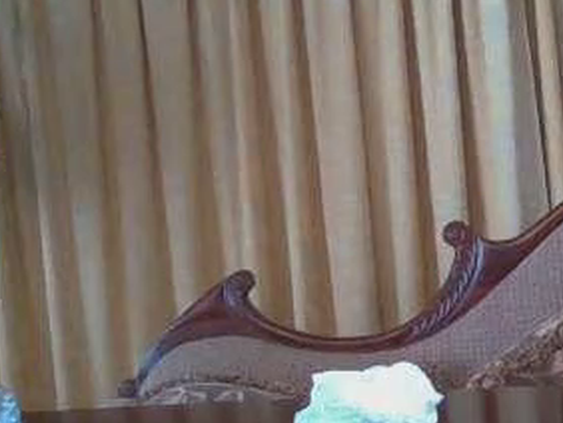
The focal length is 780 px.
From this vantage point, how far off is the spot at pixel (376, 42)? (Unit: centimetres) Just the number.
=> 244
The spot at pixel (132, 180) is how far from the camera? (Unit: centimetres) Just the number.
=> 269
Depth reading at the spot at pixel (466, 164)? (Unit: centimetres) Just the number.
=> 233
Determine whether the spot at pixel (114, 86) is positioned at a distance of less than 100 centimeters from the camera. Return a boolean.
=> false
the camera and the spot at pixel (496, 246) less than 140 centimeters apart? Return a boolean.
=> false
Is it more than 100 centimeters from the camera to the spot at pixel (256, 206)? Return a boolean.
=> true
